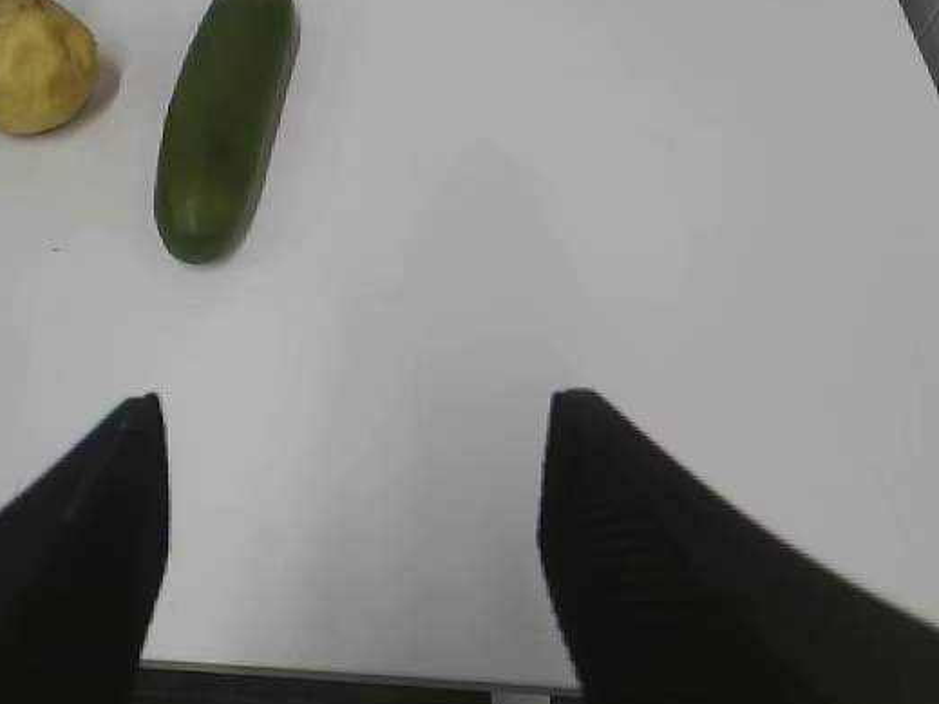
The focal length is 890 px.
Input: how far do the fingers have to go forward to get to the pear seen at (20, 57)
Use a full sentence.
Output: Only counting the approach direction, the pear seen at (20, 57) is forward of the fingertip plane by 31.0 cm.
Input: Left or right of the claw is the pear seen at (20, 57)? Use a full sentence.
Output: To line up with the pear seen at (20, 57), the gripper must shift left.
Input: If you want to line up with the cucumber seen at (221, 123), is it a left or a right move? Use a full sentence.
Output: Horizontally, the cucumber seen at (221, 123) is offset from the gripper to the left.
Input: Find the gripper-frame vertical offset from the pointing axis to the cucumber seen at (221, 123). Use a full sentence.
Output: The up/down offset of the cucumber seen at (221, 123) from the tool axis, in the end effector's frame, is 3.7 cm down.
